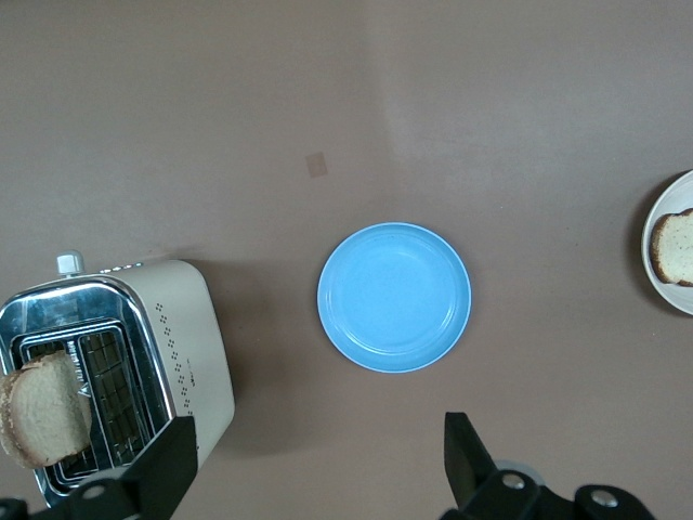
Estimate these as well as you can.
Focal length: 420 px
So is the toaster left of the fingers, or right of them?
From what I can see, left.
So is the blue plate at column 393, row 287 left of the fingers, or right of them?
From what I can see, right.
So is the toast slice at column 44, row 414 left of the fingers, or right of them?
From what I can see, left.
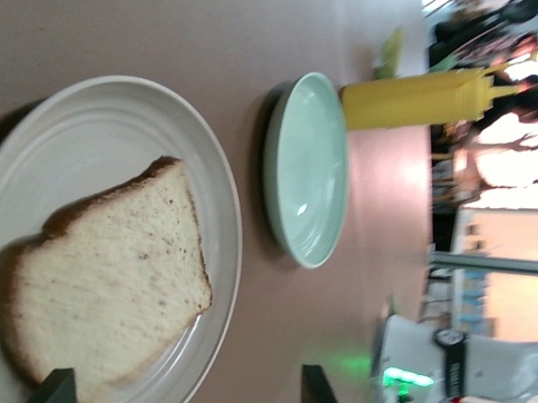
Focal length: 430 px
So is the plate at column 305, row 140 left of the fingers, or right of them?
From what I can see, right.
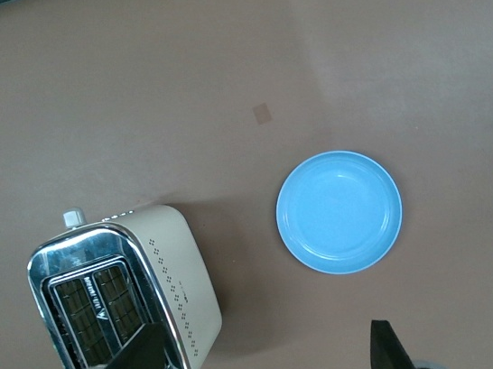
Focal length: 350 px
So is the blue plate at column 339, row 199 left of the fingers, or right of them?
From what I can see, right.
